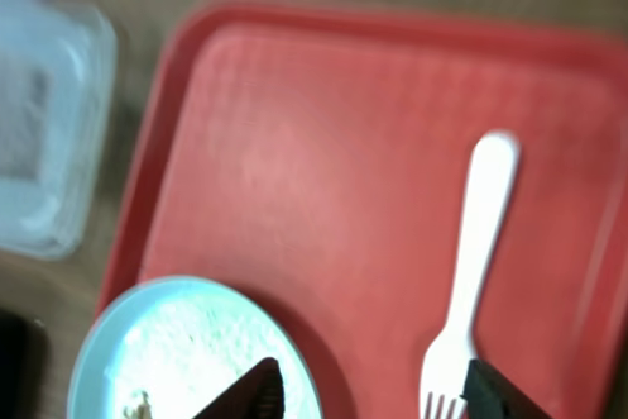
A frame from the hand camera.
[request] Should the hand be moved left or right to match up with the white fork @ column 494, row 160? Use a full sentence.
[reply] Measured against the claw, the white fork lies right.
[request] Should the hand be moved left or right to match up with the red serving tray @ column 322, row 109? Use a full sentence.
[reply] Measured against the claw, the red serving tray lies left.
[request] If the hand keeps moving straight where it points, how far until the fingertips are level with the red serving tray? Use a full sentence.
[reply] The approach-axis offset between the TCP and the red serving tray is 187 mm.
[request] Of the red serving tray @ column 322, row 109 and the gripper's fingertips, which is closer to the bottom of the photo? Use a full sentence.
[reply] The gripper's fingertips are closer to the bottom edge than the red serving tray @ column 322, row 109.
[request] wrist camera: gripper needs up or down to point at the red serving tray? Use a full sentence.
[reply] For the jaws to point directly at the red serving tray, the camera frame direction is up.
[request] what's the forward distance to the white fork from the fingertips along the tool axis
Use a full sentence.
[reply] The along-axis distance from the fingertips to the white fork works out to 141 mm.
